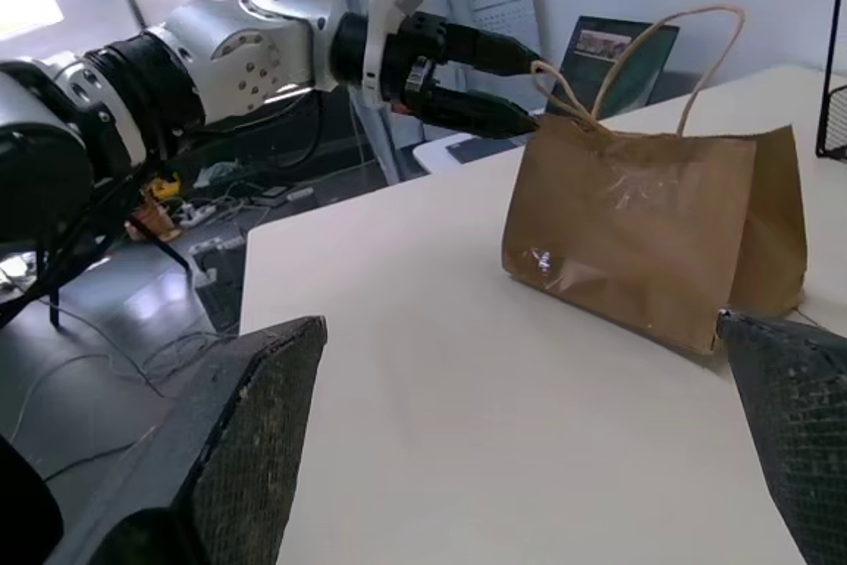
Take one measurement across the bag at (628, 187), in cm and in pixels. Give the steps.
Real size ~ 19.9 cm
Edges: (512, 200), (797, 170)
Apparent size = sqrt((797 - 512)**2 + (200 - 170)**2) = 287 px
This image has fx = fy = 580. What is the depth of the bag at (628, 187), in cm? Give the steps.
Depth = focal length * real size / apparent size = 580 * 19.9 / 287 = 40.2 cm
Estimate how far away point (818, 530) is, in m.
0.074
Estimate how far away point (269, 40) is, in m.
0.363
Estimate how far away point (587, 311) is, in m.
0.429
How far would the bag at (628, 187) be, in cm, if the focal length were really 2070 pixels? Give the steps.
Depth = focal length * real size / apparent size = 2070 * 19.9 / 287 = 143.5 cm
